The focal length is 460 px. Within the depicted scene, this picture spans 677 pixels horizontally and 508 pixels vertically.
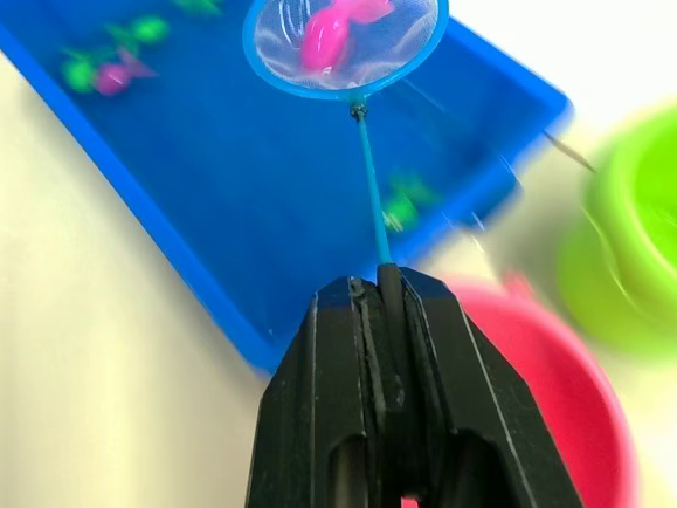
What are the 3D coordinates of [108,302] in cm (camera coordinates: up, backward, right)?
(-2.9, -27.3, -13.7)

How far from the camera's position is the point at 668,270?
17.1cm

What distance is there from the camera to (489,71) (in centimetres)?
25.2

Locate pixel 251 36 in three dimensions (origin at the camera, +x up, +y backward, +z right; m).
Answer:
(0.080, -0.170, -0.032)

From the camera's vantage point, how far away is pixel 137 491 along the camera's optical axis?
0.765ft

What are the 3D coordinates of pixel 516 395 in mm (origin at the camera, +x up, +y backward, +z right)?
(-19, -60, 23)

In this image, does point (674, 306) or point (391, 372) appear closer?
point (391, 372)

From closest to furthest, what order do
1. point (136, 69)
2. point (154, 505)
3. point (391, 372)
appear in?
point (391, 372)
point (154, 505)
point (136, 69)

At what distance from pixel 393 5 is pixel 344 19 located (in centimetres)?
1.9

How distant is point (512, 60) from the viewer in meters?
0.24

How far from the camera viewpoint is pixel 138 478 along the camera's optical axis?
235 millimetres

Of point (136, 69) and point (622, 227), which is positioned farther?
point (136, 69)

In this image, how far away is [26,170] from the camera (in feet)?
1.03

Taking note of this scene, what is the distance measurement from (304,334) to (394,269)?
2.5 cm

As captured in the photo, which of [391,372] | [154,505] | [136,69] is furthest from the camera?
[136,69]

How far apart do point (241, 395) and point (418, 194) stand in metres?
0.15

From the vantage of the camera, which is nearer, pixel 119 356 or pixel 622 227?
pixel 622 227

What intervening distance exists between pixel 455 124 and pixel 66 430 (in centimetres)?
28.5

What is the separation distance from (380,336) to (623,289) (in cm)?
17.0

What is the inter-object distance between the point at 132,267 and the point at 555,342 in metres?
0.24

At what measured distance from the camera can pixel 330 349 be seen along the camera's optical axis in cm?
6.5

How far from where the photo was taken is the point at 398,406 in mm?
62

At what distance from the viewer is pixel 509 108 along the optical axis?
258 millimetres
